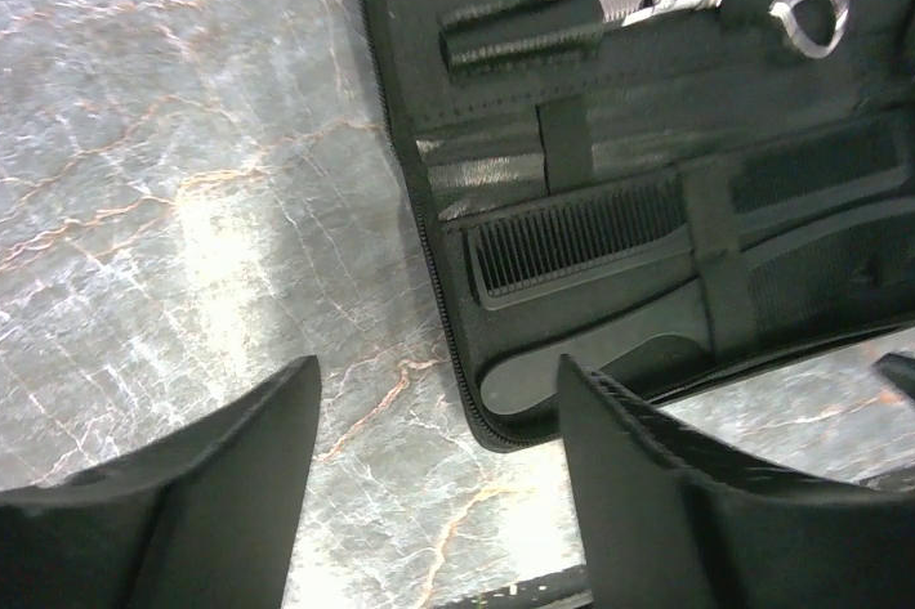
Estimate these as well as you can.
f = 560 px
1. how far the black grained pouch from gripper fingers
5.0 inches
